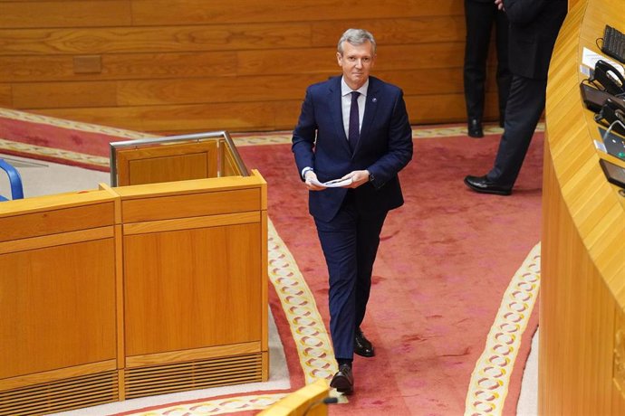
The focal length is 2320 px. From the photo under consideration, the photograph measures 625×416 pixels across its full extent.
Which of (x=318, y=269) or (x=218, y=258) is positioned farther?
(x=318, y=269)

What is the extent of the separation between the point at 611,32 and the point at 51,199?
2.24 m

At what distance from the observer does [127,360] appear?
8250 mm

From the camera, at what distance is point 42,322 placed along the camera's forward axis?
791 cm

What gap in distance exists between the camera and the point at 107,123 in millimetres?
14703

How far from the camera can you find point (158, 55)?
1450 cm

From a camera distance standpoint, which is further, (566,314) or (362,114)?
(362,114)

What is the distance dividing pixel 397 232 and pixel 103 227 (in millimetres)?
3691

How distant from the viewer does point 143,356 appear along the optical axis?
8289mm

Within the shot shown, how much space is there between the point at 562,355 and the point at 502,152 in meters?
6.39

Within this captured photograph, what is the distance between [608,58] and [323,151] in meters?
1.07

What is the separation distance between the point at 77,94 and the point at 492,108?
2.76 metres

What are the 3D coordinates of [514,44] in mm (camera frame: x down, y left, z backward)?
(-846, -1048, -12023)

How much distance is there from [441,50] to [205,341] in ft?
22.5

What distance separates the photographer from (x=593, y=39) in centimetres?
831

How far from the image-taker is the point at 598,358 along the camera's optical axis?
5320 millimetres

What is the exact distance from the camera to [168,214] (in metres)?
8.09

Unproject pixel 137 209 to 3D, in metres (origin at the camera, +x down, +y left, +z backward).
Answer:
(0.00, 0.61, -8.02)

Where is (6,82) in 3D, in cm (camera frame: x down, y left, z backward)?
(-78, 189, -1436)

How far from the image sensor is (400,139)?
816 centimetres

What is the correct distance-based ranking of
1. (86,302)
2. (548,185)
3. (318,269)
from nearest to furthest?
(548,185)
(86,302)
(318,269)

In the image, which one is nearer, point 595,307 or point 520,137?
point 595,307

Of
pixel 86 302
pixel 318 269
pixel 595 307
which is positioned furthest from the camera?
pixel 318 269
